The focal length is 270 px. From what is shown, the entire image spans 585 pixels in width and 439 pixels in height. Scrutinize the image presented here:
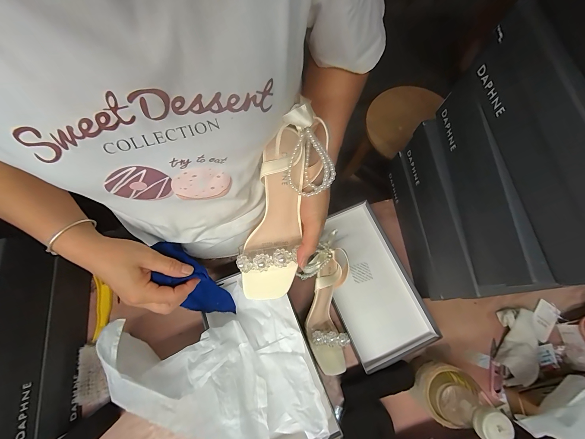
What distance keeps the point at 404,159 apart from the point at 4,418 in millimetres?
753

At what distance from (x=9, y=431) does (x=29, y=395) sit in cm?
4.5

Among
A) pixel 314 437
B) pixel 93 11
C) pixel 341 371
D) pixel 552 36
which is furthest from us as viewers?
pixel 341 371

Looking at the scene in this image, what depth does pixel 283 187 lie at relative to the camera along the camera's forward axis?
1.070ft

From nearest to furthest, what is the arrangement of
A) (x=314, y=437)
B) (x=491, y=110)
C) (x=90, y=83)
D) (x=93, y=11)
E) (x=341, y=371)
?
1. (x=93, y=11)
2. (x=90, y=83)
3. (x=491, y=110)
4. (x=314, y=437)
5. (x=341, y=371)

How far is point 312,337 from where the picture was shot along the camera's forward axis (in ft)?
1.551

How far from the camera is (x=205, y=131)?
0.737 ft

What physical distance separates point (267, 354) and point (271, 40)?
453 millimetres

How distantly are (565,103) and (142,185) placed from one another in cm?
40.9

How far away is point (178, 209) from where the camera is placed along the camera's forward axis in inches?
12.03

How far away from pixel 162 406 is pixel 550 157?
2.008 ft

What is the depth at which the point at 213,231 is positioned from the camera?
14.69 inches

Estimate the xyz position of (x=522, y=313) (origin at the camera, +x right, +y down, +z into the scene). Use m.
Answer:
(0.452, 0.185, 0.523)

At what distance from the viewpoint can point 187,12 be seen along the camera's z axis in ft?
0.551

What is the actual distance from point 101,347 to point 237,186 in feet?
1.038

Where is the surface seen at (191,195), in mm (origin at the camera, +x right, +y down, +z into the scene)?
(-109, -26, 285)

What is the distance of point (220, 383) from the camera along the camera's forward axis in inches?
16.46

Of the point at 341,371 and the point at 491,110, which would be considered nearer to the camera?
the point at 491,110

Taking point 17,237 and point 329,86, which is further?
point 17,237

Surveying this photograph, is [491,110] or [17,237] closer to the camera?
[491,110]

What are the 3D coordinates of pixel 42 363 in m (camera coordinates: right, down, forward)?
(-0.399, 0.230, 0.424)

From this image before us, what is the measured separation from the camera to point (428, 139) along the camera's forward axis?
45.8 centimetres

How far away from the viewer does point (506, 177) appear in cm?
33.2
